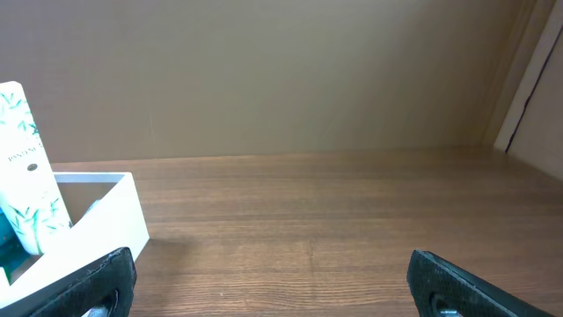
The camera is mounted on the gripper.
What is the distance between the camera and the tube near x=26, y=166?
roughly 29.6 centimeters
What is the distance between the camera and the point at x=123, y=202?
roughly 32.5 centimeters
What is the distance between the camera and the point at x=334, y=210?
roughly 43.5 centimeters
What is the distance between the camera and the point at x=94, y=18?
roughly 49.1 centimeters
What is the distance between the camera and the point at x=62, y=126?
roughly 57.5 centimeters
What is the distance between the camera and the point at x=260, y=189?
roughly 49.4 centimeters
